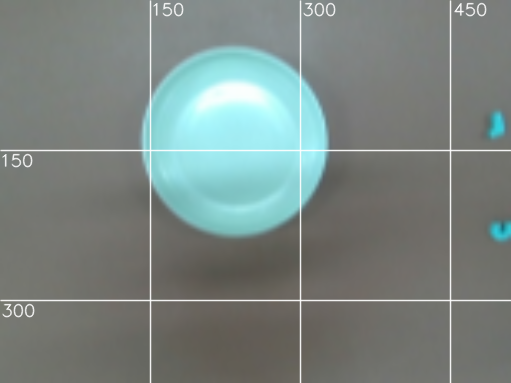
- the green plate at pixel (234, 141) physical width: 0.197 m.
